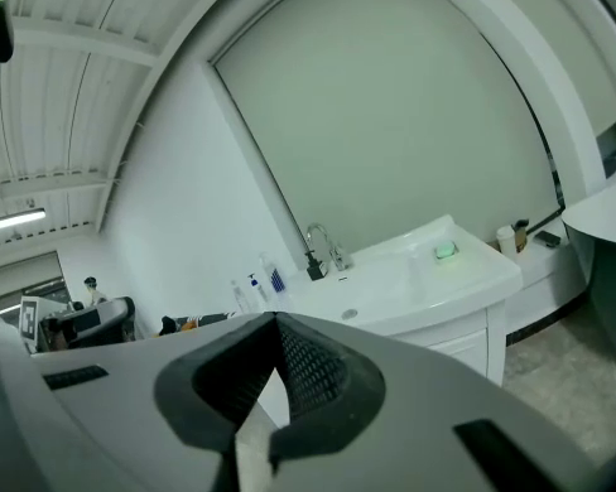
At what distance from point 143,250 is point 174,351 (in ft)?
8.677

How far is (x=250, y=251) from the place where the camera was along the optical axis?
1.153 metres

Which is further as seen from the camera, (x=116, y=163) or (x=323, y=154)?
(x=116, y=163)

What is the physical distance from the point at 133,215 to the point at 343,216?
244.5 cm

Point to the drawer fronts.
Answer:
(472,347)

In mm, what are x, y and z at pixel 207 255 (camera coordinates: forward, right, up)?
(1336, -758, -88)

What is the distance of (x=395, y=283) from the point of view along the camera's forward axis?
603 millimetres

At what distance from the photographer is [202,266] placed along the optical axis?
1.406m

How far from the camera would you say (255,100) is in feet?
3.316

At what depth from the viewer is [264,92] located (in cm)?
97.5

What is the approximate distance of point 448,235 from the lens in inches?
25.50

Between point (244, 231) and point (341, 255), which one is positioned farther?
point (244, 231)

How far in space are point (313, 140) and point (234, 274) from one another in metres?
1.020

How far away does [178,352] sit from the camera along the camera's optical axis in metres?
0.061

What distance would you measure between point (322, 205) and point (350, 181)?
21.2cm

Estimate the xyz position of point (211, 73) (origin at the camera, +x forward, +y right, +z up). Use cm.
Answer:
(95.3, -68.4, 126.5)

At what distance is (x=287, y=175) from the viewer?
1.119m

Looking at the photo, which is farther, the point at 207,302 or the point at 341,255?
the point at 207,302
